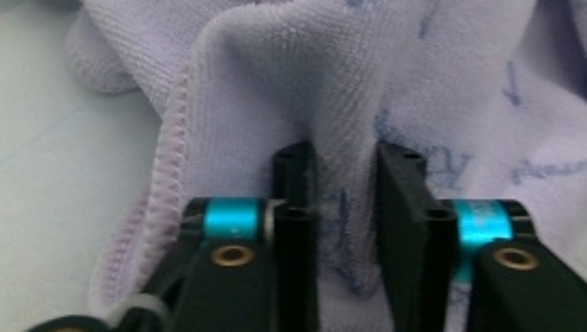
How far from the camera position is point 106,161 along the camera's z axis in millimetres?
130

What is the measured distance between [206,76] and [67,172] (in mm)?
62

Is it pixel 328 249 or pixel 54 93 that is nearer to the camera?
pixel 328 249

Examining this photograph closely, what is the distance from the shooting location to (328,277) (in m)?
0.097

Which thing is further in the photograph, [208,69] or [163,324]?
[208,69]

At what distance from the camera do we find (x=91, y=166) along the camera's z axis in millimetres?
130

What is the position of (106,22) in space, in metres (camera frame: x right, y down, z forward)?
(-0.042, -0.032, 0.105)

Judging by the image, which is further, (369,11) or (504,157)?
(504,157)

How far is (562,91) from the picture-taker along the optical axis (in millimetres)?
123

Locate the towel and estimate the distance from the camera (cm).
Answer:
(444, 41), 9.5 cm

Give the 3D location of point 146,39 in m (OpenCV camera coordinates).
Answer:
(-0.033, -0.028, 0.103)

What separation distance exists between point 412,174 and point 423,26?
0.030 m

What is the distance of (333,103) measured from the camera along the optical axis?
0.090 m

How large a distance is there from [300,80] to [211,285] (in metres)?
0.044

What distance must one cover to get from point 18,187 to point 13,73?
3.8 centimetres

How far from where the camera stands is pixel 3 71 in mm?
141

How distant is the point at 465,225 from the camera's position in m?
0.078

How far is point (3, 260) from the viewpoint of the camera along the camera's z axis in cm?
11.8
